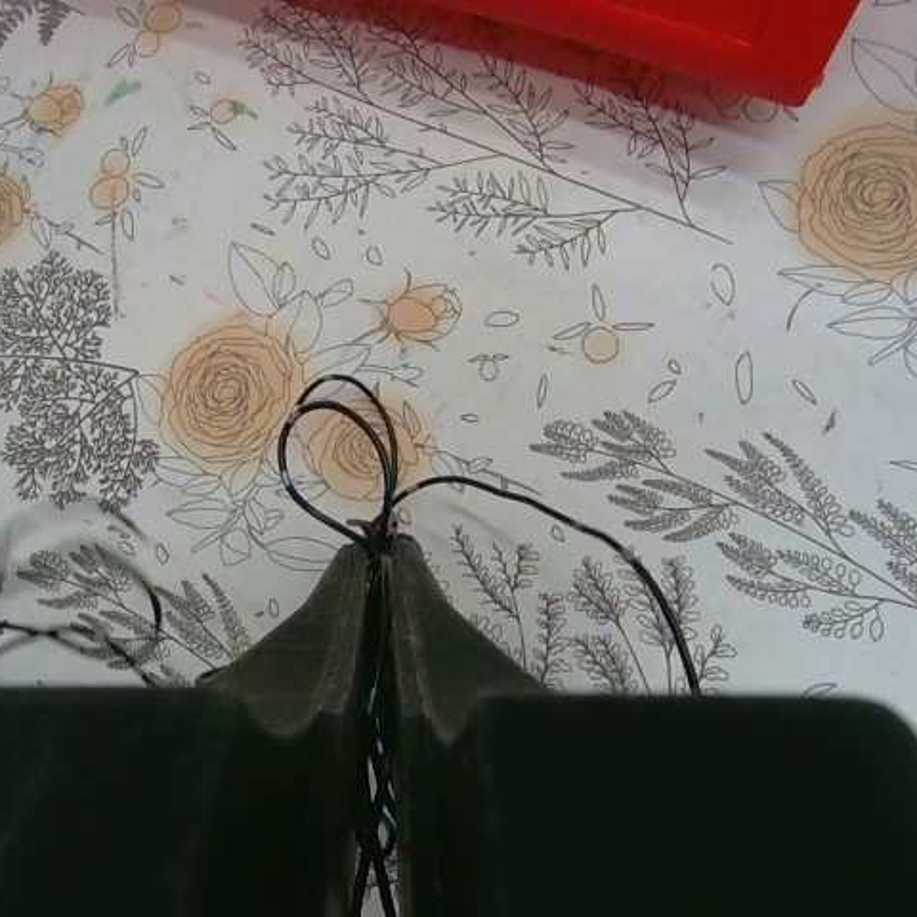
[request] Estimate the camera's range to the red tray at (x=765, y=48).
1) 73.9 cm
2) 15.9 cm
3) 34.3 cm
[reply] 2
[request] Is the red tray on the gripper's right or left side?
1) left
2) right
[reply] 2
